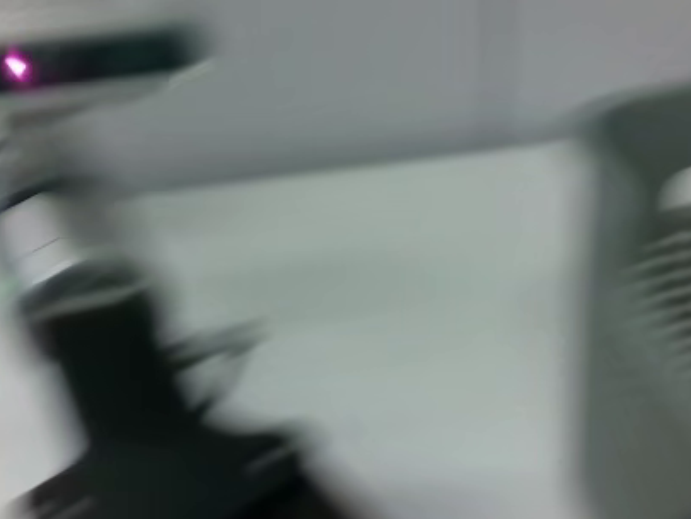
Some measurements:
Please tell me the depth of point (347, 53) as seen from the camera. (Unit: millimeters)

736 mm.

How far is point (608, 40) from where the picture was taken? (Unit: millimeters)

768 mm.

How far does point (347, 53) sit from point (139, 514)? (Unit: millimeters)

469 mm.

